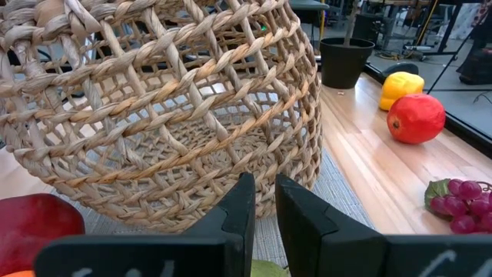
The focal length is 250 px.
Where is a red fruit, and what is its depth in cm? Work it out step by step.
Pixel: (416, 118)
Edges: (416, 94), (416, 143)
Size in pixels = 143 - 94 = 49 px
Real size ≈ 7.3 cm
Distance = focal length × real size / size in pixels = 250 × 7.3 / 49 = 37.2 cm
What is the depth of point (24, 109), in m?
0.123
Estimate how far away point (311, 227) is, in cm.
6.5
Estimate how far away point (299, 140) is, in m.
0.163
